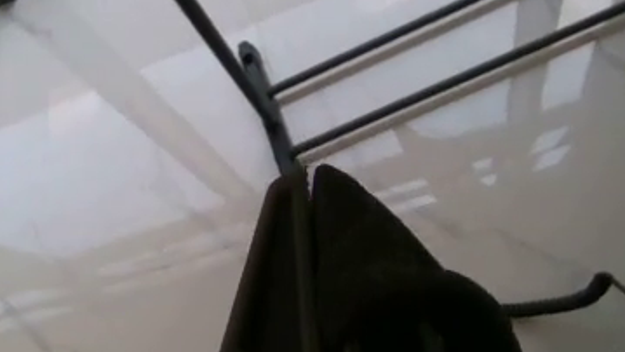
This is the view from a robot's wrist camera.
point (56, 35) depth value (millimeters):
1195
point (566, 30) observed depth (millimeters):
982
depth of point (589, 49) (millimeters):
973
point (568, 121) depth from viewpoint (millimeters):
938
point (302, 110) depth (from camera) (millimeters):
1044
